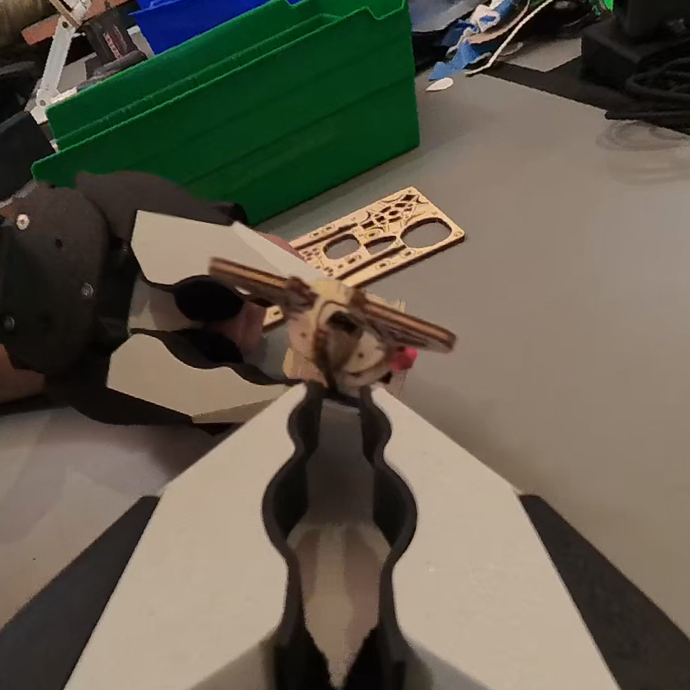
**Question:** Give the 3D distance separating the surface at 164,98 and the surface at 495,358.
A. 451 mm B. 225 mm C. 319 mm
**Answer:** A

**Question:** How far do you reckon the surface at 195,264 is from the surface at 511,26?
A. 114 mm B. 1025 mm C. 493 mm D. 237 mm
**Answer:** C

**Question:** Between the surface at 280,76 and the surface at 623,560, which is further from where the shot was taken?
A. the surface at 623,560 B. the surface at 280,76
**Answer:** B

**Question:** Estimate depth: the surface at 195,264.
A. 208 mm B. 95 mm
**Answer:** A

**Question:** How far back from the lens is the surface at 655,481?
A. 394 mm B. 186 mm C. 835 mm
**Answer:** B

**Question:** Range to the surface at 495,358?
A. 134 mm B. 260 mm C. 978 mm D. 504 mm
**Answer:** B

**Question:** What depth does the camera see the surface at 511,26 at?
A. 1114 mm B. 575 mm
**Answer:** B

